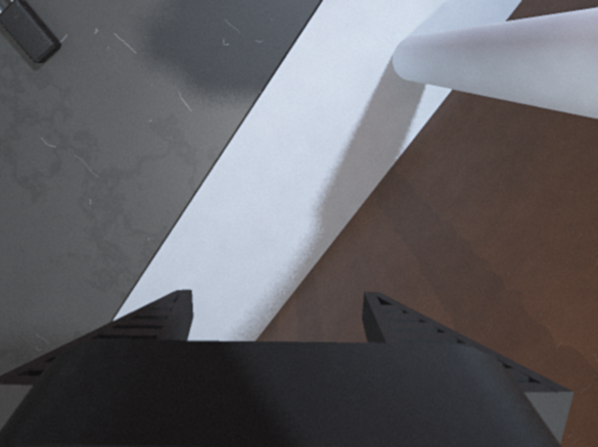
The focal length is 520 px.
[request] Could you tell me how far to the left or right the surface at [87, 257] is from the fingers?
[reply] left by 168 mm
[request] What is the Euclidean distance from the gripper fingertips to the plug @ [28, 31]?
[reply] approximately 333 mm
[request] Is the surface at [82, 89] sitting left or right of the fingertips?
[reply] left
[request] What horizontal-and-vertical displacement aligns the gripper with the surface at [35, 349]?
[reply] left by 230 mm, then down by 196 mm
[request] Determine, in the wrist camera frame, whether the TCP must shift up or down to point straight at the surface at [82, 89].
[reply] up
